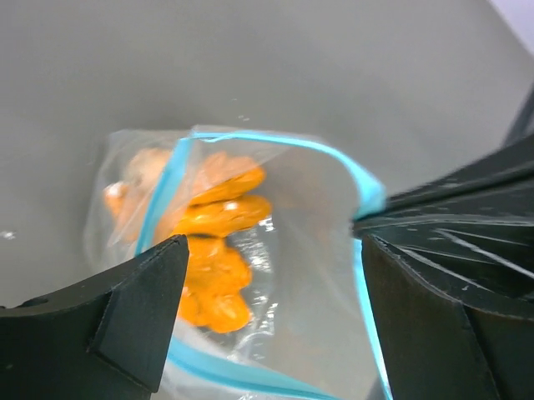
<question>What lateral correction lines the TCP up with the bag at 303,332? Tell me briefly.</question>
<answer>I'd say 2.6 centimetres right.</answer>
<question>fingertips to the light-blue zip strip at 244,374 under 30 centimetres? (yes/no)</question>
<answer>Yes</answer>
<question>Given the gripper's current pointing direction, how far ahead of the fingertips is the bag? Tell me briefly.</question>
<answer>I'd say 0.9 centimetres.</answer>
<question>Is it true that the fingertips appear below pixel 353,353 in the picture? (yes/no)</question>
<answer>No.</answer>
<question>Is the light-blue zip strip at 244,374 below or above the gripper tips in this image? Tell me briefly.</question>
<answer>The light-blue zip strip at 244,374 appears below the gripper tips in the image.</answer>
